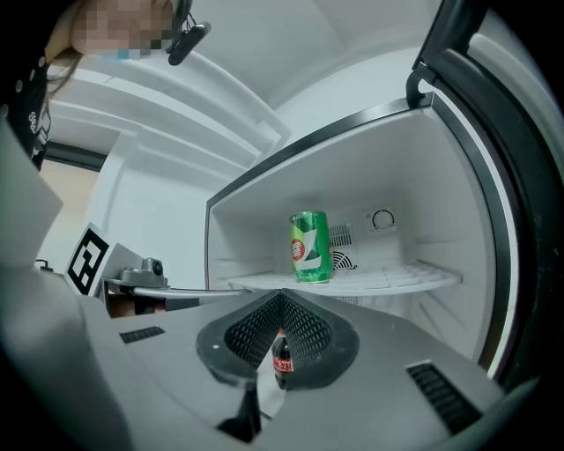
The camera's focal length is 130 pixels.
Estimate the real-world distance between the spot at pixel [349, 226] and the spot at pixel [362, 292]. approx. 197 mm
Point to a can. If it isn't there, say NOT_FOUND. [309, 247]
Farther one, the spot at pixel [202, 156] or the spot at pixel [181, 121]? the spot at pixel [202, 156]
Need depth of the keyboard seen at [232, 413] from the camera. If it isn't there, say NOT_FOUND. NOT_FOUND
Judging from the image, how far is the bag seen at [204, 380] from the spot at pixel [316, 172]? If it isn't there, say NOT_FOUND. NOT_FOUND
